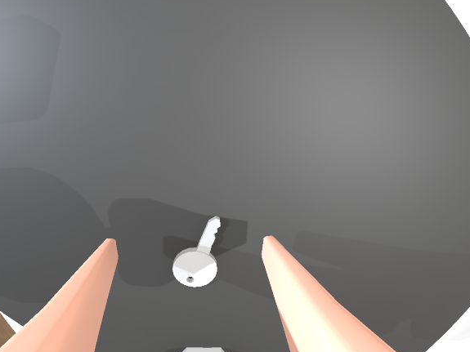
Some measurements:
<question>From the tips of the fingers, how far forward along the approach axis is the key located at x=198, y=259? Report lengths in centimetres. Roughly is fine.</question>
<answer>Estimated 1 centimetre.</answer>
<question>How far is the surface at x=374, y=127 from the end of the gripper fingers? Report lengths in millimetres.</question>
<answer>The fingertips are 105 millimetres from the surface at x=374, y=127.</answer>
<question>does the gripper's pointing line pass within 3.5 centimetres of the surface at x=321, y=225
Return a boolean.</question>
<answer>false</answer>
